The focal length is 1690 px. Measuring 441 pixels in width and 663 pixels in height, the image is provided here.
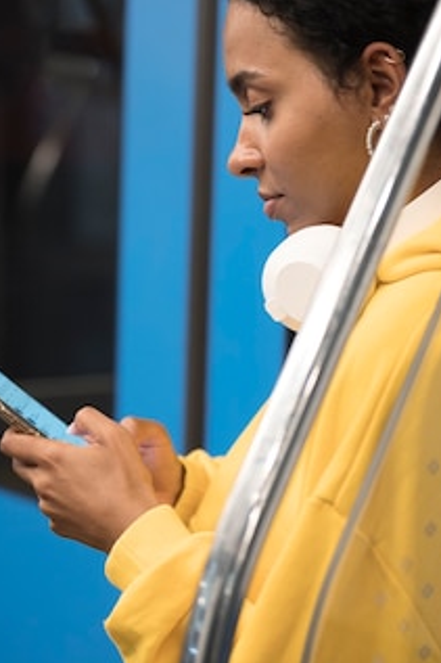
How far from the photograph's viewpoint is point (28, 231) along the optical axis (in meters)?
8.78

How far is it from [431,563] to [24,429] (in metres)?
0.49

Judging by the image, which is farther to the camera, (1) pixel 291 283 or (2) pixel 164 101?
(2) pixel 164 101

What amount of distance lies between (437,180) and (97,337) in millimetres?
6447

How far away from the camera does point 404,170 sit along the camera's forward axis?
3.71 ft

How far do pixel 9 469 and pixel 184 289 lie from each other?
147 centimetres

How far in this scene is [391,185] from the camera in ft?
3.70

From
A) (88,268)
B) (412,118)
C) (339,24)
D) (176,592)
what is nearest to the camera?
(412,118)

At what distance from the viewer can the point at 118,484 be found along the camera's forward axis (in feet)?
4.90

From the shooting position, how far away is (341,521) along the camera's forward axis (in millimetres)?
1290

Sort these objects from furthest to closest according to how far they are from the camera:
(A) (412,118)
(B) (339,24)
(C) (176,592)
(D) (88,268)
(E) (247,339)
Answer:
(D) (88,268) > (E) (247,339) > (B) (339,24) > (C) (176,592) > (A) (412,118)

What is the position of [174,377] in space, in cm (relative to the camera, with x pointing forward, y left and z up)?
(261, 7, -7)

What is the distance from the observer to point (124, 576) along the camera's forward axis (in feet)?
4.55

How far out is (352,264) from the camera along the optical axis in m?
1.12

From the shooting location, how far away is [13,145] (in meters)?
8.44

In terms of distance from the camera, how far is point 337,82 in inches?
63.1

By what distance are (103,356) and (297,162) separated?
6.25 meters

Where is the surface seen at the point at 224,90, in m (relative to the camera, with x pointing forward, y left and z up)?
(2.50, -0.01, 0.36)

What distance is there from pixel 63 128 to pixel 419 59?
25.5ft

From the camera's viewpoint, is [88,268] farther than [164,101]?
Yes

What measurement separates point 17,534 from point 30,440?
1.50m

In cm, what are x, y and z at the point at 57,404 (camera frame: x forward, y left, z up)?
(613, 59, -27)

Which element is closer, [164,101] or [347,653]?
[347,653]
